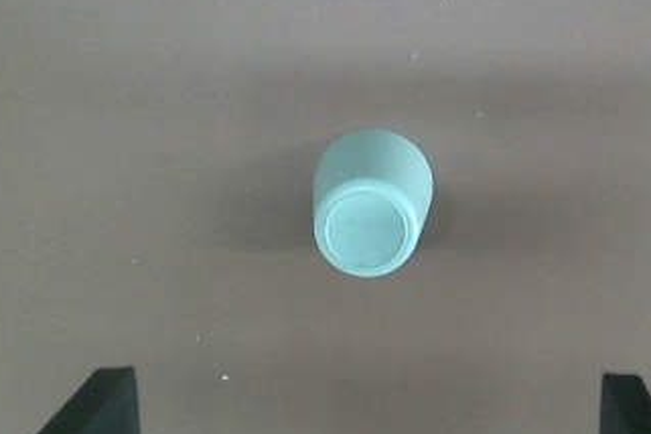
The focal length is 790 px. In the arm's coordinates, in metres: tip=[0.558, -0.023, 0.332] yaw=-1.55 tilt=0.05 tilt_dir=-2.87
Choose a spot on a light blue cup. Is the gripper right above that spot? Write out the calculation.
Light blue cup: pixel (372, 203)
Spot straight below the gripper: (399, 113)
Gap right in the picture ≈ -0.015 m
Gap up in the picture ≈ -0.034 m
Picture right, in the arm's axes = (cos(yaw), sin(yaw)) = (cos(-1.55), sin(-1.55)) = (0.021, -1.000)
Picture up, in the arm's axes = (-sin(yaw), cos(yaw)) = (1.000, 0.021)
Move = gap right * picture right + gap up * picture up = -0.015 * (0.021, -1.000) + (-0.034) * (1.000, 0.021) = (-0.034, 0.014) m
New position = tip + move = (0.558, -0.023) + (-0.034, 0.014) = (0.524, -0.009) m
Distance to move = sqrt((-0.034)^2 + 0.014^2) = 0.037 m
Lined up (within 0.02 m)? 0.037 >= 0.02, so no
